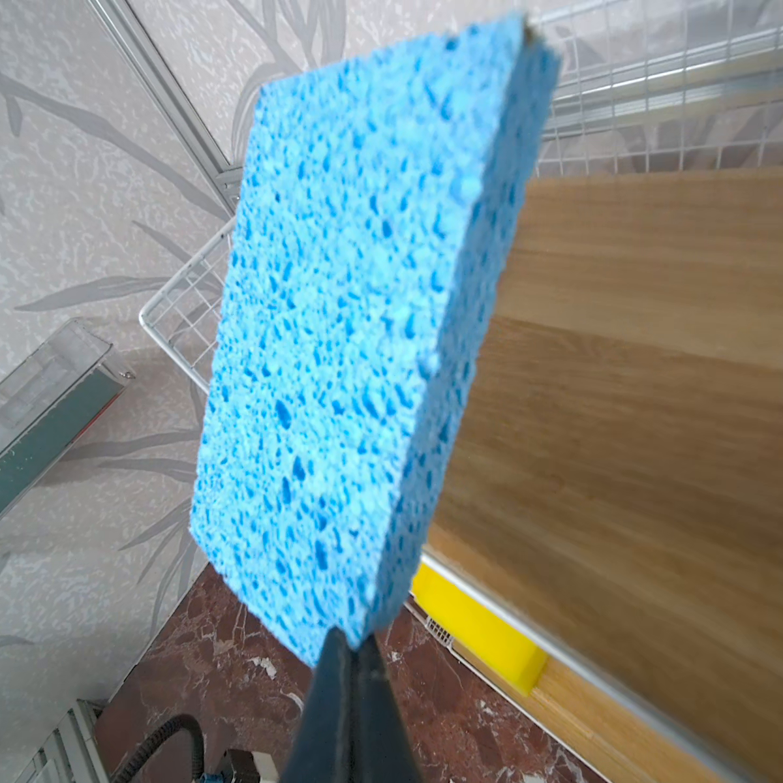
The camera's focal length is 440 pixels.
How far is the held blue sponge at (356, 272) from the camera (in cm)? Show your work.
True size ≈ 11.6 cm
Edges: (257, 616), (424, 37)
Size in pixels = sqrt((424 - 257)^2 + (616 - 37)^2) = 603 px
Distance = focal length * true size / size in pixels = 440 * 11.6 / 603 = 8.5 cm
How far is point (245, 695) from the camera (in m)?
0.591
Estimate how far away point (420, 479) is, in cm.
8.3
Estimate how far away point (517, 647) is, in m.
0.231
